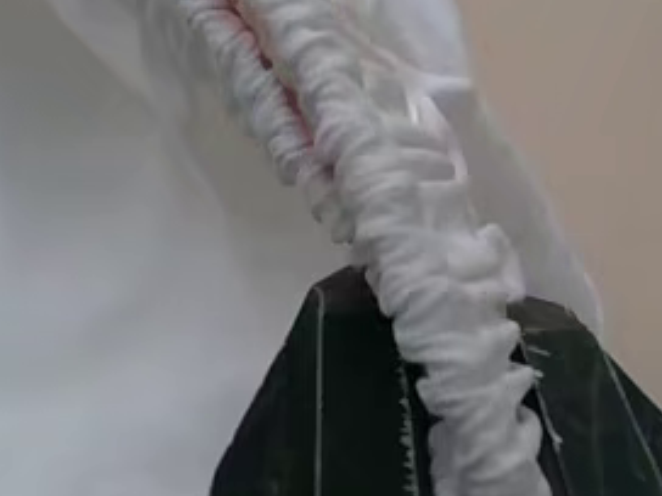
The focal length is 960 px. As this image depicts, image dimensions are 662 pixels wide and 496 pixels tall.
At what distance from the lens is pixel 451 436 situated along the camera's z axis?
0.062 meters

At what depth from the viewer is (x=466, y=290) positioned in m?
0.067

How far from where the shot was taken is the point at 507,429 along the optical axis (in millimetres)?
62

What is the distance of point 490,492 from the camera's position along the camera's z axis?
60 millimetres

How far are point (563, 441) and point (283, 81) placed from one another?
0.033 metres

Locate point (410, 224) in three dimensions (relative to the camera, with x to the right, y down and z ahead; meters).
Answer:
(0.006, -0.002, 0.069)

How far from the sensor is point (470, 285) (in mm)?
68

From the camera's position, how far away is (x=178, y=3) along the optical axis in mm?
78

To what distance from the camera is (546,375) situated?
0.214ft

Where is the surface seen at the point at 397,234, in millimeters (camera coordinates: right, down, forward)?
(5, -1, 68)

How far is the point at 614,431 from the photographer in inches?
2.46

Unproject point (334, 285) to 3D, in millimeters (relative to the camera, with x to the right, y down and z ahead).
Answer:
(0, 3, 72)

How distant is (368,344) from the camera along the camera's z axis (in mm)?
67
